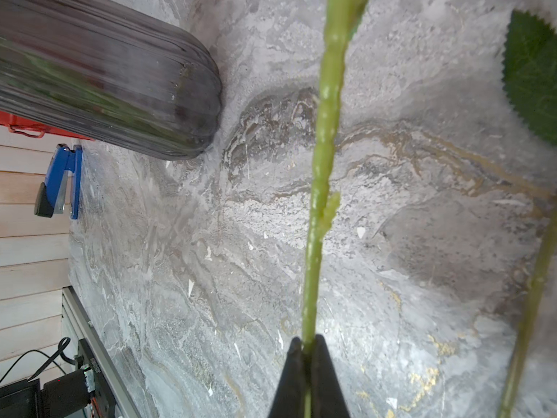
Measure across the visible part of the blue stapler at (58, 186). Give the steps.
Physical size ≈ 13.8 cm
Endpoints: (56, 213), (62, 143)
Size in pixels = √((62 − 56)² + (213 − 143)²) = 70 px
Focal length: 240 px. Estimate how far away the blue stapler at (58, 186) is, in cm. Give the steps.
Depth = focal length × physical size / size in pixels = 240 × 13.8 / 70 = 47.3 cm
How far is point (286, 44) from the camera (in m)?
0.17
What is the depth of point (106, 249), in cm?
41.6
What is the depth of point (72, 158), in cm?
49.7
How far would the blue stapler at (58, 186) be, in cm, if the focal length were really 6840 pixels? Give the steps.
Depth = focal length × physical size / size in pixels = 6840 × 13.8 / 70 = 1348.5 cm
